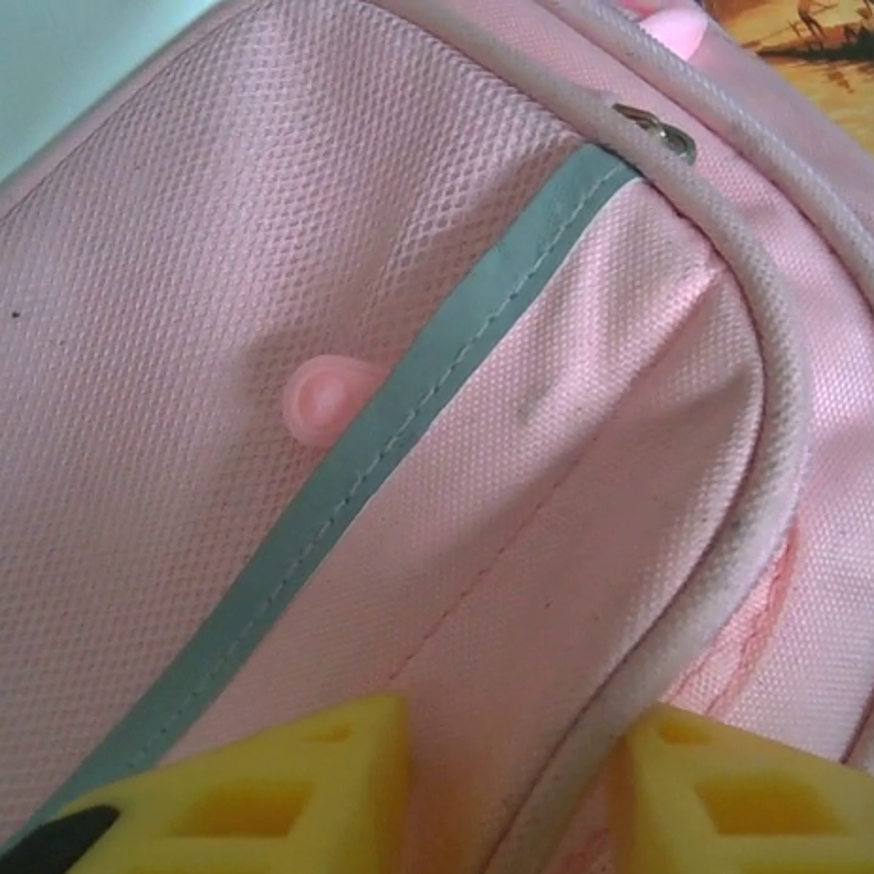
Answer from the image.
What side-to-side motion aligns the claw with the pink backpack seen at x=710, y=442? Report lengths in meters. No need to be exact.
Looks like 0.02 m right.

